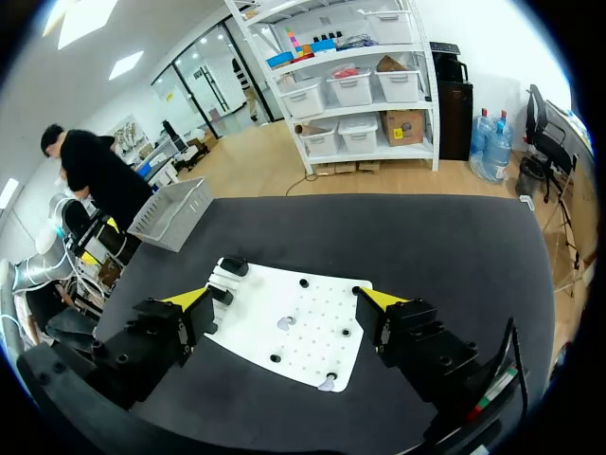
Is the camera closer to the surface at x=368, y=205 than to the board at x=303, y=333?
No
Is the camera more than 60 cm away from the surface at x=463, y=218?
No
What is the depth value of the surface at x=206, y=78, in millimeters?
Approximately 3063 mm
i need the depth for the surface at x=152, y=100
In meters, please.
Approximately 3.43 m
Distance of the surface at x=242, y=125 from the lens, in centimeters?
Approximately 384 cm
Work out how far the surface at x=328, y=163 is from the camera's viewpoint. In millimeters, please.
Approximately 1793 mm
